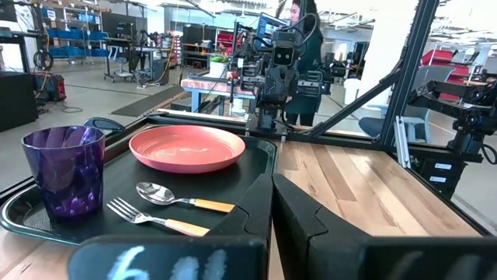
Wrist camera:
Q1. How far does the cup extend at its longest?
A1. about 13.4 cm

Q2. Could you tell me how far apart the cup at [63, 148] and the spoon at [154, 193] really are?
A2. about 15.2 cm

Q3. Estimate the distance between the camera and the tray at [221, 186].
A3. about 47.7 cm

